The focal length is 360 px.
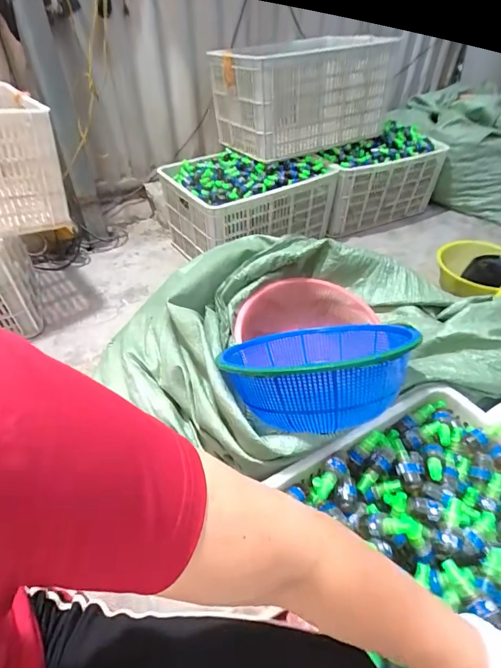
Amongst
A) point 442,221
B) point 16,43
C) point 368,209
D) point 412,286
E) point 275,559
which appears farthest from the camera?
point 442,221

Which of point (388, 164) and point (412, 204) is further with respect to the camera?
point (412, 204)

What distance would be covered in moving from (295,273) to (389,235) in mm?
881

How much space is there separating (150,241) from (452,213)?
4.548ft

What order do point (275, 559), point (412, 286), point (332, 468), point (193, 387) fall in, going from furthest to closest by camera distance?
1. point (412, 286)
2. point (193, 387)
3. point (332, 468)
4. point (275, 559)

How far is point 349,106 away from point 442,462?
1252 mm

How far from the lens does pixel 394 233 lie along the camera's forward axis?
5.395 ft

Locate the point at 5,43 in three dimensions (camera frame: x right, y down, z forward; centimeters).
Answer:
(-77.3, -91.8, 114.4)

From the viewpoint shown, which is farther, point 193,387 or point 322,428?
point 193,387

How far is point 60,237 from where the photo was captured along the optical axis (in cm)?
147.1

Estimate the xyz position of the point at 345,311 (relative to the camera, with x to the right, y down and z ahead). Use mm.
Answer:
(252, -59, 963)

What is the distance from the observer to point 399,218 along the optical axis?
167.4 centimetres

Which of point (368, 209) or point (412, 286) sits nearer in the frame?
point (412, 286)

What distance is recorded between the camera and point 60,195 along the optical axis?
104.6cm

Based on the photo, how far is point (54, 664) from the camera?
316 mm

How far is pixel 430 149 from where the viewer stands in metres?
1.483

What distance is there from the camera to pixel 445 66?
6.852 ft

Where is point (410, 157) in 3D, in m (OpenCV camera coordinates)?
(0.621, -0.685, 1.406)

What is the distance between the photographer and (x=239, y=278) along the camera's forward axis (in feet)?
2.941

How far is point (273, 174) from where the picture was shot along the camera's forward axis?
1.267 meters

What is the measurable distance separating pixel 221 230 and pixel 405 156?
0.806 metres

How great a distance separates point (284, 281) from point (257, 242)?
6.16 inches

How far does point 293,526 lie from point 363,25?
228.2 centimetres
